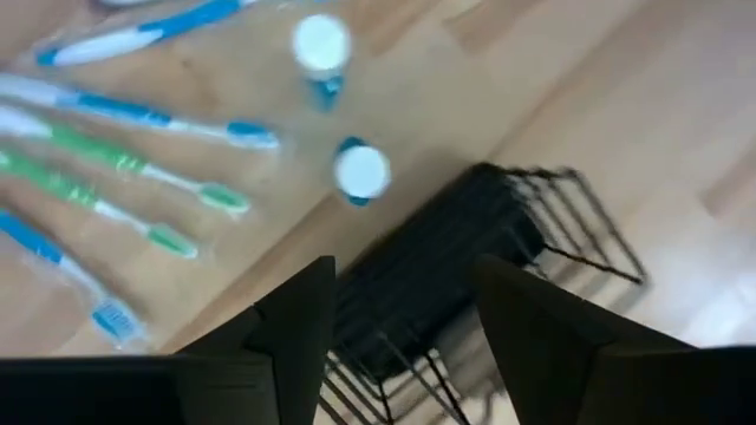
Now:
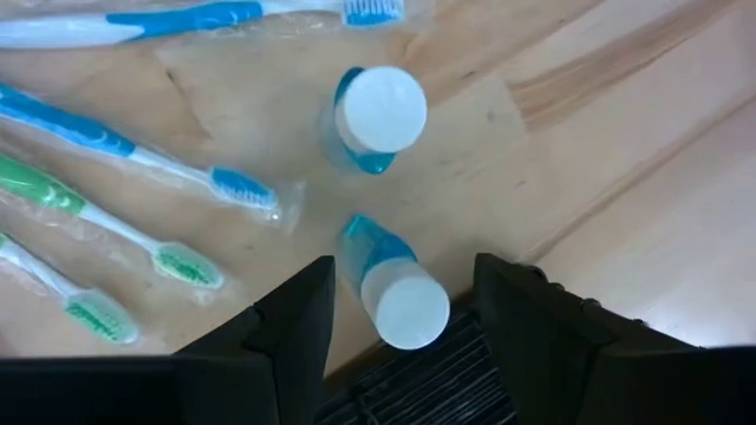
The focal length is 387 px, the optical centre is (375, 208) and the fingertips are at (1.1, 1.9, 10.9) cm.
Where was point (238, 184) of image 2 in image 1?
[247, 133]
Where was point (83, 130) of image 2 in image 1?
[134, 112]
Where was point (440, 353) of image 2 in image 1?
[425, 236]
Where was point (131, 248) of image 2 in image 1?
[182, 191]
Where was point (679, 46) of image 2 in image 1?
out of view
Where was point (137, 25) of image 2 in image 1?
[159, 29]
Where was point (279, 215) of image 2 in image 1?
[280, 150]
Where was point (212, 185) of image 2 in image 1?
[228, 137]
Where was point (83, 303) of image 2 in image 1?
[158, 233]
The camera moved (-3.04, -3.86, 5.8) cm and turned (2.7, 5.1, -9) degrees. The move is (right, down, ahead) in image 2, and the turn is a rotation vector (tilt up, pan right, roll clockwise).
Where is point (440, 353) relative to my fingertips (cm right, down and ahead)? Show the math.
Same point in image 1: (425, 236)
Lens distortion: small
Corrected for the turn = (425, 236) rotated by (-2.7, -5.1, 9) degrees = (384, 259)
Disparity in y = 259 - 353 = -94 px
Pixels from centre = 259 - 208 = 51 px
Depth = (focal length × move down - pixels from centre × move ahead) / disparity = (387 × (-3.86) - 51 × 5.8) / (-94) = (-1493.82 - 295.8) / (-94) = -1789.62 / (-94) = 19.0 cm
Right of the camera = (x - centre x) × depth / focal length = (440 - 375) × 19.0 / 387 = 3.2 cm
Down from the camera = (y - centre y) × depth / focal length = (353 - 208) × 19.0 / 387 = 7.1 cm
From the fingertips = (right, down, depth) - fingertips = (3.2, 7.1, 19.0) - (1.1, 1.9, 10.9) = (2.1, 5.2, 8.1) cm
Between the fingers? no
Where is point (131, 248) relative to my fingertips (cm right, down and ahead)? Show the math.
Same point in image 1: (182, 191)
Lens distortion: small
Corrected for the turn = (182, 191) rotated by (-2.7, -5.1, 9) degrees = (142, 175)
Disparity in y = 175 - 248 = -73 px
Pixels from centre = 175 - 208 = -33 px
Depth = (focal length × move down - pixels from centre × move ahead) / disparity = (387 × (-3.86) - (-33) × 5.8) / (-73) = (-1493.82 - (-191.4)) / (-73) = -1302.42 / (-73) = 17.8 cm
Right of the camera = (x - centre x) × depth / focal length = (131 - 375) × 17.8 / 387 = -11.2 cm
Down from the camera = (y - centre y) × depth / focal length = (248 - 208) × 17.8 / 387 = 1.8 cm
From the fingertips = (right, down, depth) - fingertips = (-11.2, 1.8, 17.8) - (1.1, 1.9, 10.9) = (-12.3, -0.1, 6.9) cm
Between the fingers? no
